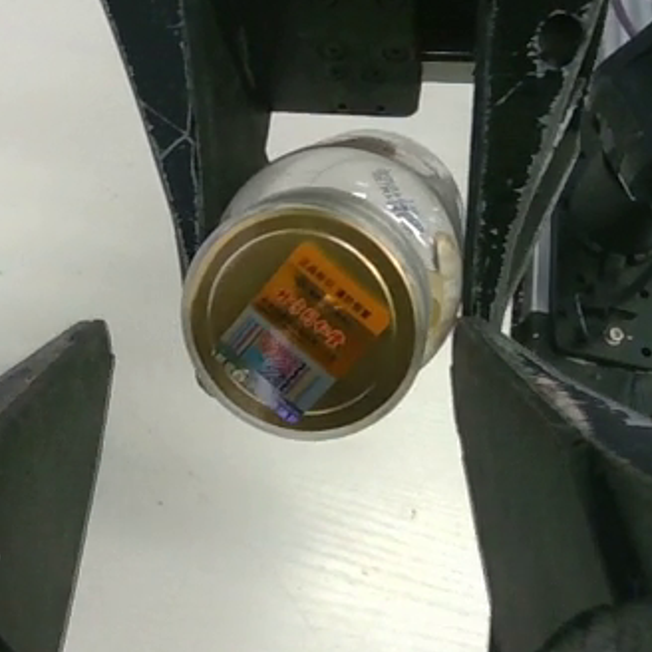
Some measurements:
From the image, the width of the round gold lid at (303, 309) is estimated at 3.7 centimeters.
